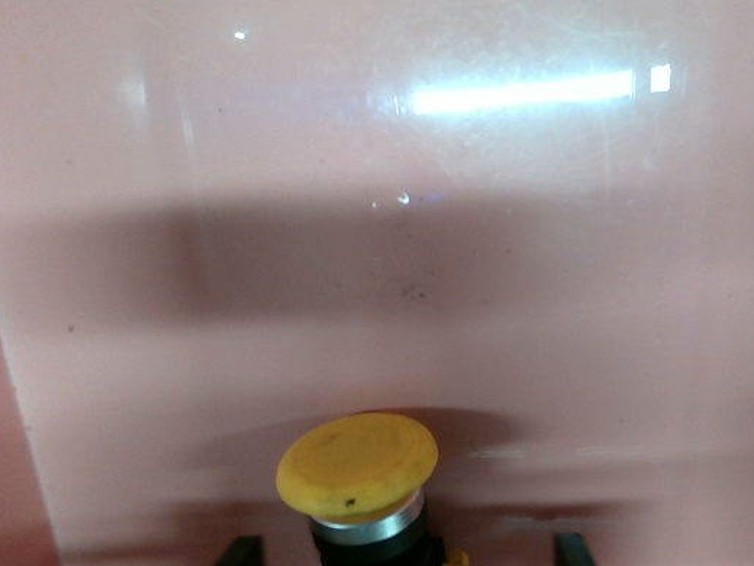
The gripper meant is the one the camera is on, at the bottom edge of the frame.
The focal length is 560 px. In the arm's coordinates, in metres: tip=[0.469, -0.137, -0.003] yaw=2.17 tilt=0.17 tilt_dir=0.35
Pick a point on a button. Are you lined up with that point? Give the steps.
Button: at (376, 559)
Going straight down, the gripper lands at: (410, 555)
Error right in the picture ≈ -0.006 m
Error up in the picture ≈ 0.018 m
Picture right, in the arm's axes = (cos(yaw), sin(yaw)) = (cos(2.17), sin(2.17)) = (-0.564, 0.826)
Picture up, in the arm's axes = (-sin(yaw), cos(yaw)) = (-0.826, -0.564)
Move = error right × picture right + error up × picture up = -0.006 × (-0.564, 0.826) + 0.018 × (-0.826, -0.564) = (-0.011, -0.015) m
New position = tip + move = (0.469, -0.137) + (-0.011, -0.015) = (0.458, -0.152) m
Length of the move = √((-0.011)² + (-0.015)²) = 0.019 m
Lined up (within 0.02 m)? 0.019 < 0.02, so yes
